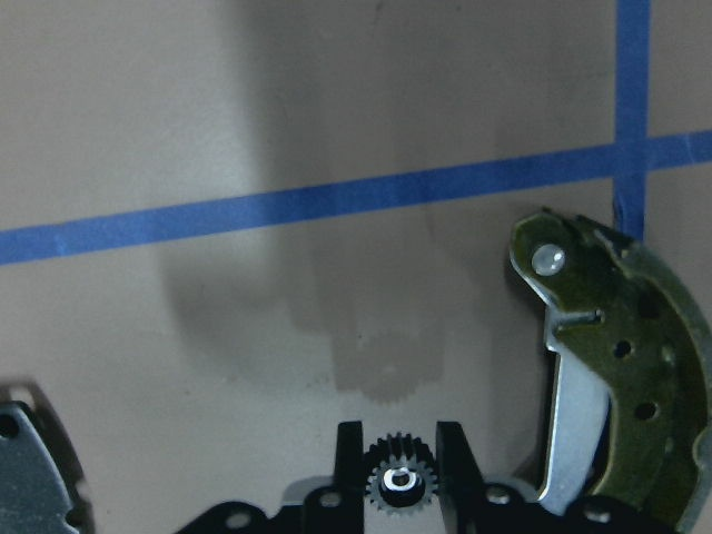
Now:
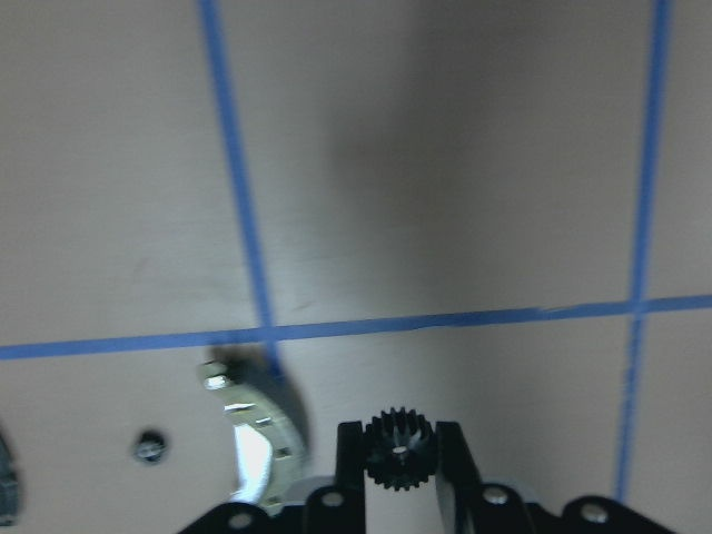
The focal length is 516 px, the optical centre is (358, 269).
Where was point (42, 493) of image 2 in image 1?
out of view
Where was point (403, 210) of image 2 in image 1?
out of view
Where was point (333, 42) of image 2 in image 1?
out of view
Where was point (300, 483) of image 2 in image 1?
moved
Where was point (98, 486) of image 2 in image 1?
hidden
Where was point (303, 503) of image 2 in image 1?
on the gripper
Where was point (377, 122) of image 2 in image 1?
out of view
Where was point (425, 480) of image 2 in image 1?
on the gripper
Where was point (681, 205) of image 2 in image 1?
out of view
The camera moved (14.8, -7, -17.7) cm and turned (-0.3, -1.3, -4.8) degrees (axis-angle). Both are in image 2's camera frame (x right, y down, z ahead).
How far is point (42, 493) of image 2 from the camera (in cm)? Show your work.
In image 1: out of view, so can't triangulate
Depth by eye ~ 36.7 cm
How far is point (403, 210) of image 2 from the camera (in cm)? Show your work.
In image 1: out of view, so can't triangulate
Depth by eye ~ 30.8 cm
